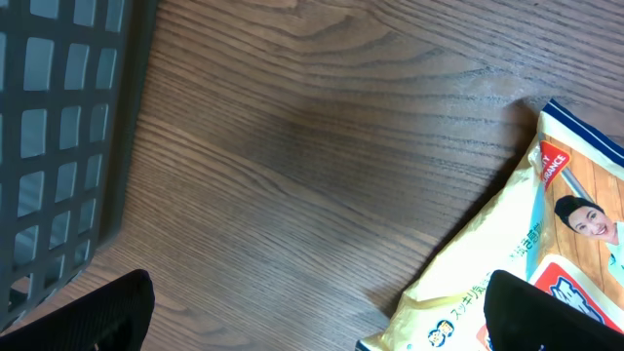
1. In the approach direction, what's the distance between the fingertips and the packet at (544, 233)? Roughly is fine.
9 cm
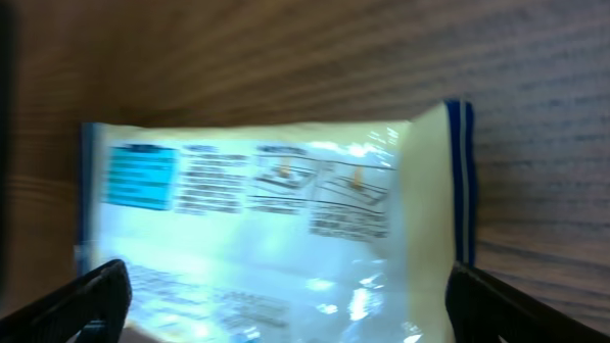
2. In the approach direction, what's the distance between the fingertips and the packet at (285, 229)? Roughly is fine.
5 cm
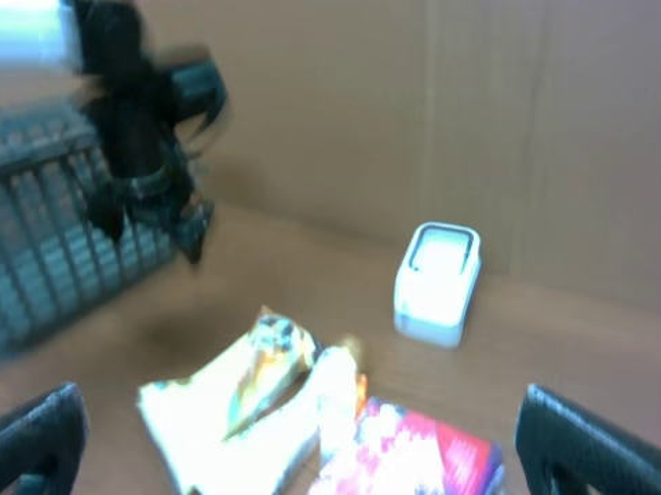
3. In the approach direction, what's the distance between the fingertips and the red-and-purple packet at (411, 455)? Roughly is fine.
19 cm
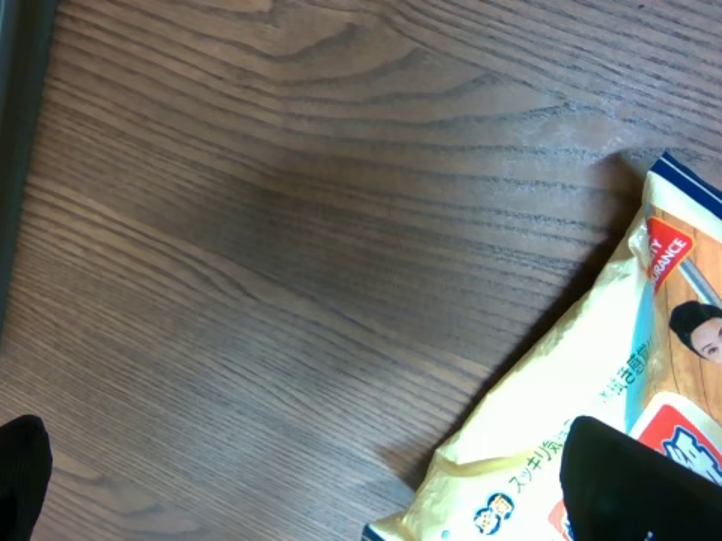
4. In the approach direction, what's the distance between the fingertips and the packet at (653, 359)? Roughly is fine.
8 cm
